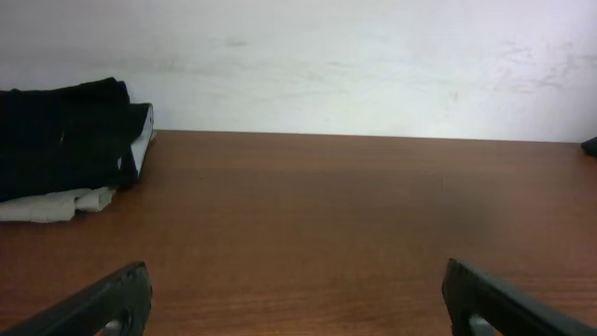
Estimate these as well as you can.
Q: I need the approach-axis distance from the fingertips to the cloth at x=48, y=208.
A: 21.4 cm from the fingertips.
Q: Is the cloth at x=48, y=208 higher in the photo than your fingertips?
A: Yes.
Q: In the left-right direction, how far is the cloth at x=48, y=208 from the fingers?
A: Best guess: 28.5 cm to the left.
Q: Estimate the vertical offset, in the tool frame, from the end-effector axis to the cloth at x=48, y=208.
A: Move the gripper 11.8 cm down.
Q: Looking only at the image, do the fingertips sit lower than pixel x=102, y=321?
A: No.
